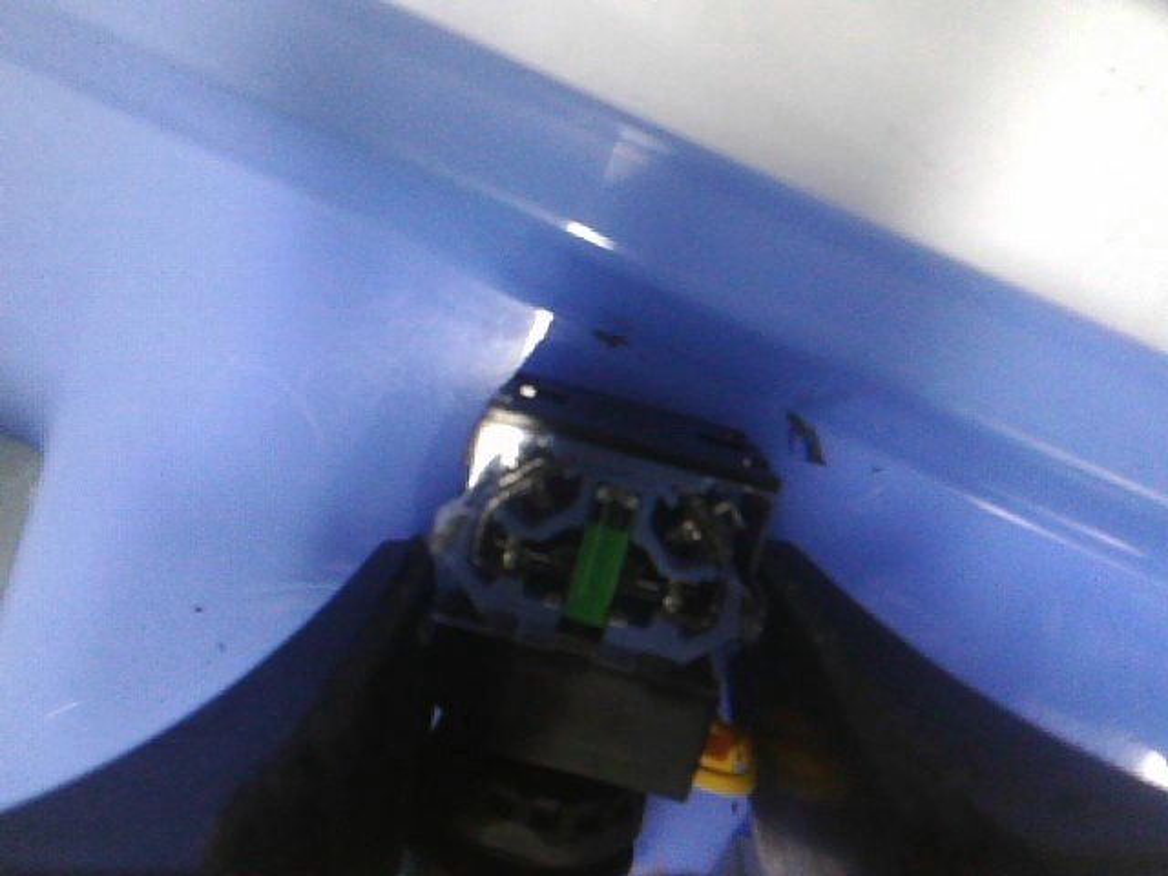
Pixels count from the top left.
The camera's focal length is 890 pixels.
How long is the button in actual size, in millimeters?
12 mm
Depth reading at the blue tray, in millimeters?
131 mm
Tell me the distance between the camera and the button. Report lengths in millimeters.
102 mm
